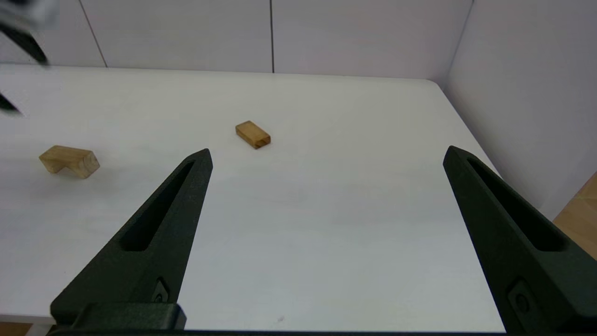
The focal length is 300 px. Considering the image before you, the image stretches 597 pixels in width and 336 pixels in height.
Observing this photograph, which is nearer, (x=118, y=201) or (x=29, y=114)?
(x=118, y=201)

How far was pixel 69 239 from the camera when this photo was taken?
0.30 m

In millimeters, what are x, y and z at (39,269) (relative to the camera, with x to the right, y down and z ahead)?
(-239, 92, 276)

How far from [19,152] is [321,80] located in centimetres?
51.9

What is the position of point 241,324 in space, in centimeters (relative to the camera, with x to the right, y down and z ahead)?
(-4.6, 12.4, 24.2)

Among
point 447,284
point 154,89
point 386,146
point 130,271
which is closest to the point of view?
point 130,271

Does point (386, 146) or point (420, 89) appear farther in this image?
point (420, 89)

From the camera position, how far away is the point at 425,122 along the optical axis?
0.51 meters

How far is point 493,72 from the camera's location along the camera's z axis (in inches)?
18.79

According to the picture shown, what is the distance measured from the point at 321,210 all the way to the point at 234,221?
9.7 centimetres

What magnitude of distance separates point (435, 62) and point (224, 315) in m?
0.62

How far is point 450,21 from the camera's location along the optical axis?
0.57 meters

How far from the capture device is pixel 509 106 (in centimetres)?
43.8

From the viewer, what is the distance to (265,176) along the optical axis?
0.39 metres

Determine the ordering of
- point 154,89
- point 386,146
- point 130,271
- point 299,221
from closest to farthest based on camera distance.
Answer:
point 130,271
point 299,221
point 386,146
point 154,89

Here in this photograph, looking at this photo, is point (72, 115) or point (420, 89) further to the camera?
point (420, 89)

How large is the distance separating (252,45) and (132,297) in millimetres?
629

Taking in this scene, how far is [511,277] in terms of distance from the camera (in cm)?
8.0

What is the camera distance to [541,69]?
15.00 inches

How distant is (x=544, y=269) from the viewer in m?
0.07

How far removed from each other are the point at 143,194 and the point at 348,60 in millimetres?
475

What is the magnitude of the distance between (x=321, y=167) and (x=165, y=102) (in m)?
0.33

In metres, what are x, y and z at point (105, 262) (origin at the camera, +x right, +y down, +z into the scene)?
(-0.046, 0.022, 0.071)
